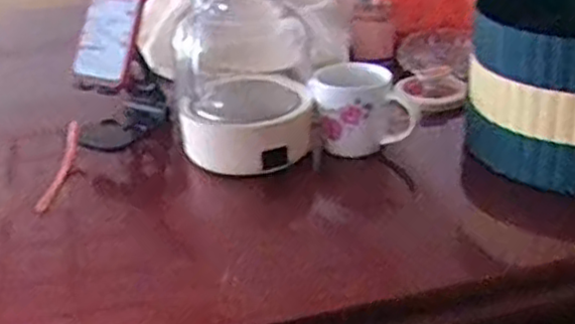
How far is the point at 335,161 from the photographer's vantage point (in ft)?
2.54

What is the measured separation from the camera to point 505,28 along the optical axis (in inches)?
25.78

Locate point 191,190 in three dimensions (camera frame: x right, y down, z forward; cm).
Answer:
(-11.0, 3.3, 85.1)

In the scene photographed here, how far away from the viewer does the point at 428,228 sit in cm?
79.0

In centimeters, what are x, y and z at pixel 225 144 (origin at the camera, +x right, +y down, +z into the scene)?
(-6.1, -1.7, 72.4)

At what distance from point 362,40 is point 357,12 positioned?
38 mm

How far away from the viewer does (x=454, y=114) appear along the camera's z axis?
29.18 inches

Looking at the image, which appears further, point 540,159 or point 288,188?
point 288,188

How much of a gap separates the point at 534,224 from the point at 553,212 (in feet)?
0.09

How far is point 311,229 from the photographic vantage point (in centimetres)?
83.5

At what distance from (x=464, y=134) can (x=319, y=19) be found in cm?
28.7

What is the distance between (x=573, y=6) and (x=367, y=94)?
226 mm

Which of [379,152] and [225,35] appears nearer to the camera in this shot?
[379,152]

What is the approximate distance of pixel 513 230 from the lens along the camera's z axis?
2.448 feet

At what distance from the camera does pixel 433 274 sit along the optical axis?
2.707 ft

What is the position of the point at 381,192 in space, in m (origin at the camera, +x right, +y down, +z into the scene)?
(0.100, 0.033, 0.784)

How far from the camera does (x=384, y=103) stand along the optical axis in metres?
0.72

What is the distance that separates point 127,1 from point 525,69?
408 mm

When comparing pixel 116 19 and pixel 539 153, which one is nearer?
pixel 539 153

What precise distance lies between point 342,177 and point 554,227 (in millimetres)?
220

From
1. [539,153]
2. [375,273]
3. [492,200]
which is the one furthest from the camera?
[375,273]

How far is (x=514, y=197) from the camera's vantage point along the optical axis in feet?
2.36

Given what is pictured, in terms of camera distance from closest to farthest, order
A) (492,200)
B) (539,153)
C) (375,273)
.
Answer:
(539,153) < (492,200) < (375,273)
